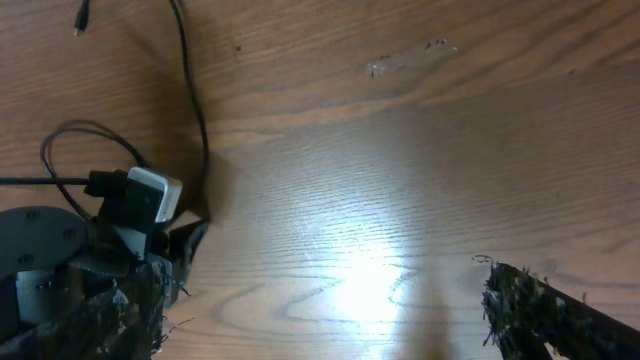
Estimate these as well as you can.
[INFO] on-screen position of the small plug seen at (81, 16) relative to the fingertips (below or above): above
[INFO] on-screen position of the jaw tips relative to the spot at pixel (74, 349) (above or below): above
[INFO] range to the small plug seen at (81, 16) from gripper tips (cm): 41.6
